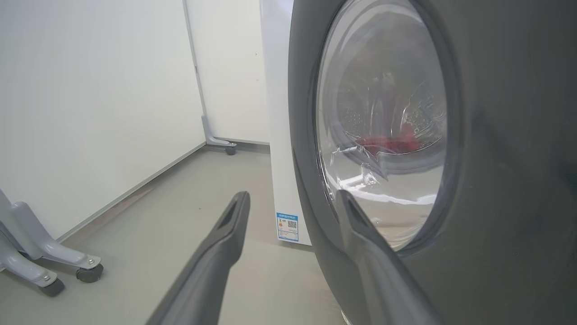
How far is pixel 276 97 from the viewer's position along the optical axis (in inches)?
17.07

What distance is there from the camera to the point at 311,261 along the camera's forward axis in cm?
62.5

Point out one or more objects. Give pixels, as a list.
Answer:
- blue sticker (286,226)

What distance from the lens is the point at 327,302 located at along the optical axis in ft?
1.75
